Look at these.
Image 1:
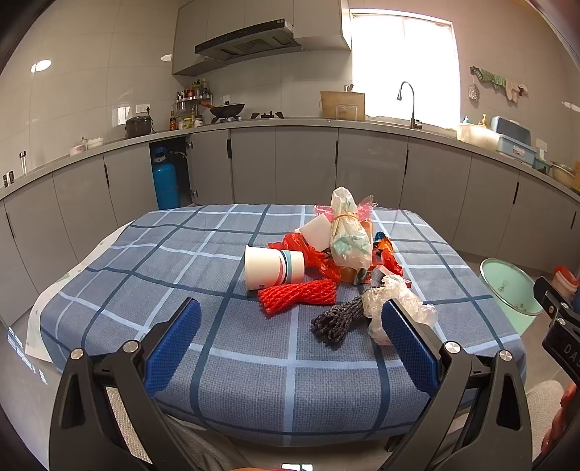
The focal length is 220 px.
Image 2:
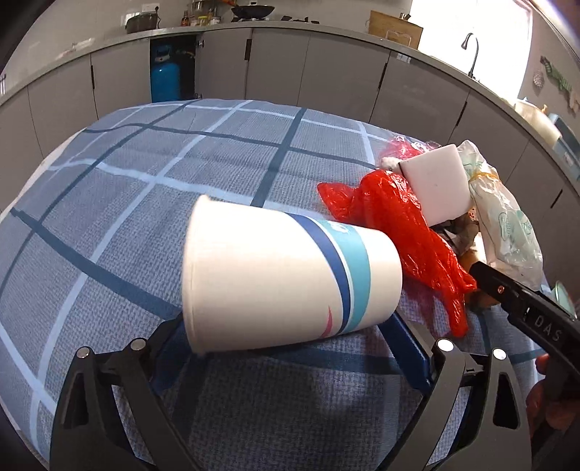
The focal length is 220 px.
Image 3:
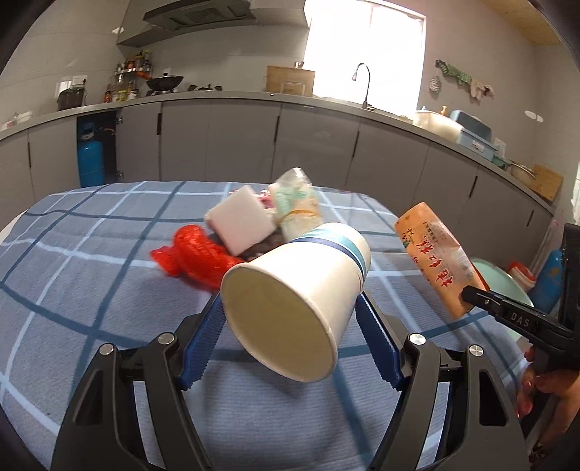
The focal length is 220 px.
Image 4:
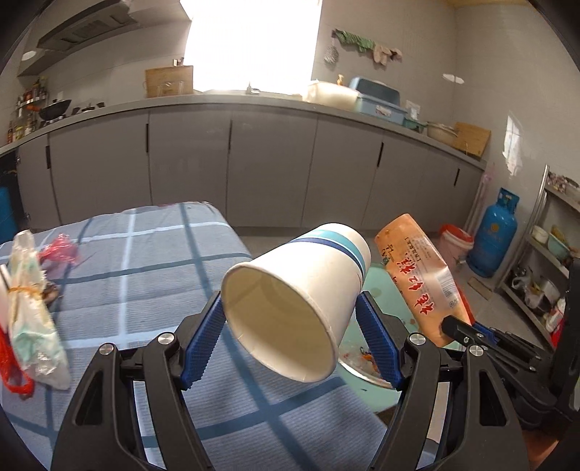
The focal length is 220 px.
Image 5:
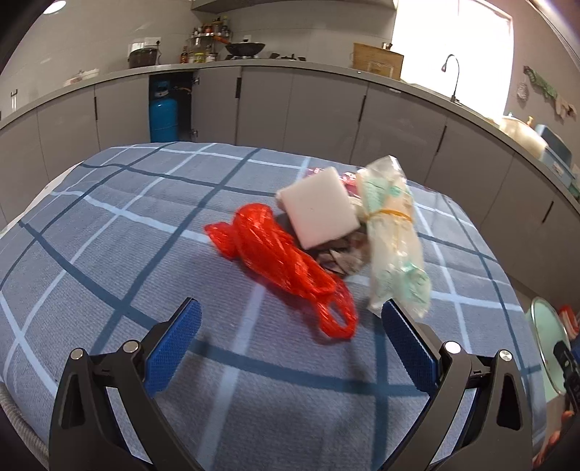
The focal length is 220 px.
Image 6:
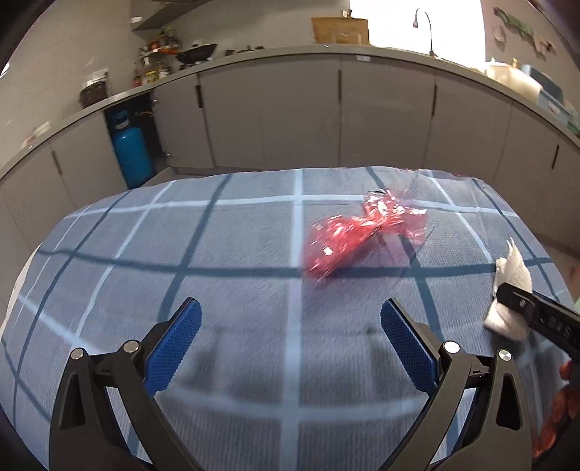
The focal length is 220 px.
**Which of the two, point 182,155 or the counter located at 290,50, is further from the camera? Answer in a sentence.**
Depth comparison of point 182,155 and the counter located at 290,50: the farther is point 182,155.

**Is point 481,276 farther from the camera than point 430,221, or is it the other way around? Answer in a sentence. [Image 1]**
Between point 481,276 and point 430,221, the greater distance from the camera belongs to point 430,221.

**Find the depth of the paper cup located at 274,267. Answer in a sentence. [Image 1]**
The estimated depth of the paper cup located at 274,267 from the camera is 0.32m.

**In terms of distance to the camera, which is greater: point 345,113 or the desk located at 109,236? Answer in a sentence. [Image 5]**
Of point 345,113 and the desk located at 109,236, the more remote from the camera is point 345,113.

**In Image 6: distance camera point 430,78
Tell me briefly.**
Point 430,78 lies at roughly 0.63m from the camera.

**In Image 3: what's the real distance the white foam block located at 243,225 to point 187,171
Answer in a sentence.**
The 3D distance between the white foam block located at 243,225 and point 187,171 comes to 1.33m.

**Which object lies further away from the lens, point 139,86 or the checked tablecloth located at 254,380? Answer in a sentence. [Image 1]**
In terms of distance to the camera, between point 139,86 and the checked tablecloth located at 254,380 the larger belongs to point 139,86.

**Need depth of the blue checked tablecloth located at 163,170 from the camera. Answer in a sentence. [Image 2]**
The depth of the blue checked tablecloth located at 163,170 is 0.19m.

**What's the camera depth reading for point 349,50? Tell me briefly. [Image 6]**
Point 349,50 is at a depth of 0.68m.

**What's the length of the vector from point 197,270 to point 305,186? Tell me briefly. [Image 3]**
A string stretched from point 197,270 to point 305,186 would measure 0.14m.

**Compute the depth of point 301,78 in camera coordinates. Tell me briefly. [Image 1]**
Point 301,78 is at a depth of 1.62m.

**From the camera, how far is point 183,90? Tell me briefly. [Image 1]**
The estimated depth of point 183,90 from the camera is 1.86m.

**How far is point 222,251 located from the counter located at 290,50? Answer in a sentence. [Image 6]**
The segment joining point 222,251 and the counter located at 290,50 has a length of 1.04m.

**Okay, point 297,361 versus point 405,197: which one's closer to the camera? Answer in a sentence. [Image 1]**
Between point 405,197 and point 297,361, the nearer to the camera turns out to be point 297,361.

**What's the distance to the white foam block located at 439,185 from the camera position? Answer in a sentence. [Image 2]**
The distance from the camera to the white foam block located at 439,185 is 0.14m.

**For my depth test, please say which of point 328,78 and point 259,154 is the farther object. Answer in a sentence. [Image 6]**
Depth comparison of point 328,78 and point 259,154: the farther is point 259,154.

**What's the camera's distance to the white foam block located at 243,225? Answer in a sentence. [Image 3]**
The range from the camera to the white foam block located at 243,225 is 0.22m.

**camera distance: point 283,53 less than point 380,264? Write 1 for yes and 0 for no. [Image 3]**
0

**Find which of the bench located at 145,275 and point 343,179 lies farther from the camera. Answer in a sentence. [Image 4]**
Comparing the bench located at 145,275 with point 343,179, the object at greater depth is point 343,179.

